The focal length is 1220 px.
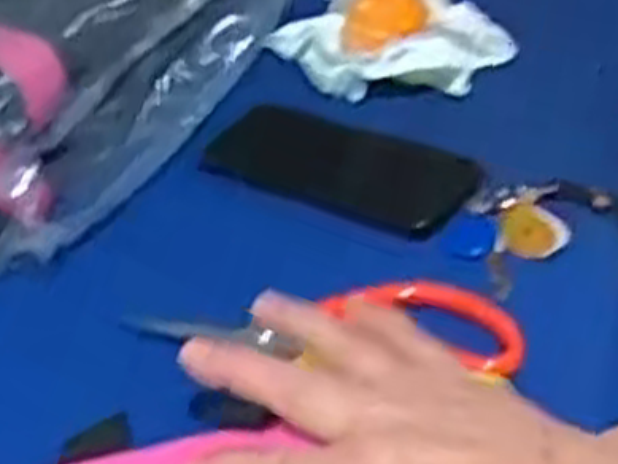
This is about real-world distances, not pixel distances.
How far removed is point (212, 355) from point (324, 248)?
20.3 centimetres

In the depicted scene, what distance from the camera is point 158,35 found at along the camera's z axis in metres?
0.81

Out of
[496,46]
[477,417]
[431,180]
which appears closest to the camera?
[477,417]

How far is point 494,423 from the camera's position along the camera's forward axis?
47.9 centimetres

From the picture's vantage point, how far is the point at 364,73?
80.8cm

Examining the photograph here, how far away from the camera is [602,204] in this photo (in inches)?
27.84

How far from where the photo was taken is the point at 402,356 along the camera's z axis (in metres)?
0.52

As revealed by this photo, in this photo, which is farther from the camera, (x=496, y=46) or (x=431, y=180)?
(x=496, y=46)

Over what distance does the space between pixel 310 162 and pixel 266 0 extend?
279 millimetres

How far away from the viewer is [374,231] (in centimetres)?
70.3

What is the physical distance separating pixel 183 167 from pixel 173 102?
7.0 centimetres

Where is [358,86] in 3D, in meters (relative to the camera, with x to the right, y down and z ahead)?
(0.033, -0.097, 0.812)

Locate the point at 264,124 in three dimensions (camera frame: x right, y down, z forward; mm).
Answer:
(-27, -65, 733)

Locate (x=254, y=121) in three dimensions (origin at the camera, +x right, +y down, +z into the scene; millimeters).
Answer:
(-33, -67, 733)

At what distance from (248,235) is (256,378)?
0.713 ft

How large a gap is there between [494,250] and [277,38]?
0.822 ft

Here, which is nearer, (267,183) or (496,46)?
(267,183)

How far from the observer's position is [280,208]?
0.71 m

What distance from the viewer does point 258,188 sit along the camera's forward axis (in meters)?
0.71

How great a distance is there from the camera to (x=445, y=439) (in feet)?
1.56

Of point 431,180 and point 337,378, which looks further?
point 431,180

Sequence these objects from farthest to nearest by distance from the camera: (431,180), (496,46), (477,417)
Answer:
1. (496,46)
2. (431,180)
3. (477,417)

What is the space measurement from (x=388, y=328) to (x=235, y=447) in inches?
3.25
